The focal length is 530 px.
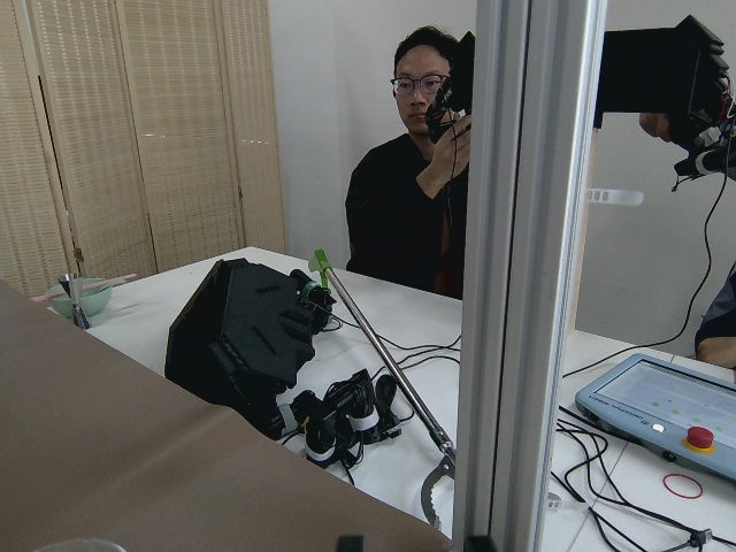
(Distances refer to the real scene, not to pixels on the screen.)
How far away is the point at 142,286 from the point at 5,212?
53.2 cm

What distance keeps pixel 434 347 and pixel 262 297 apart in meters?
0.352

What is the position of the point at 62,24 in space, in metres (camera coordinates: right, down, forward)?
(-0.905, -0.737, 1.561)

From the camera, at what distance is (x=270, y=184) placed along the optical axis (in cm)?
254.7

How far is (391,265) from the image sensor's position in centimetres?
145.4

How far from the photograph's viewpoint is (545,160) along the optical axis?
0.301 m

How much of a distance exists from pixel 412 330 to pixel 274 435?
1.389ft

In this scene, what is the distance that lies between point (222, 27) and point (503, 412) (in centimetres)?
216.4

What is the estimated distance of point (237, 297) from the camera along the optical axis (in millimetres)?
826

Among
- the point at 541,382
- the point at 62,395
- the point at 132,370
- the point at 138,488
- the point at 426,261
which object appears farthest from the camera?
the point at 426,261

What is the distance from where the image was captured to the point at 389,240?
1.438 meters

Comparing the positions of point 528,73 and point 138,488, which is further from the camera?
point 138,488

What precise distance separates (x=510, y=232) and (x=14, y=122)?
63.99 inches

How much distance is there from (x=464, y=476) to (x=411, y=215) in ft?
3.449

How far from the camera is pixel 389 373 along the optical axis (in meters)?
0.938

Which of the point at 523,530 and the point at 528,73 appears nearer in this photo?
the point at 528,73

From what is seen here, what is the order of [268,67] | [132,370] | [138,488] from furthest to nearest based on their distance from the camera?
[268,67], [132,370], [138,488]

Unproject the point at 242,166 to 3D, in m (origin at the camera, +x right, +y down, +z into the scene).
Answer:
(-0.559, -0.475, 2.333)

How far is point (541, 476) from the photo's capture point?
367 mm

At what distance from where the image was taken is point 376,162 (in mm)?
1448

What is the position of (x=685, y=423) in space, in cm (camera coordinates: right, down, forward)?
(44.3, 20.9, 74.3)

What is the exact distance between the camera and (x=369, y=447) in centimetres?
74.2

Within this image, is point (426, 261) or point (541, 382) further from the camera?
point (426, 261)
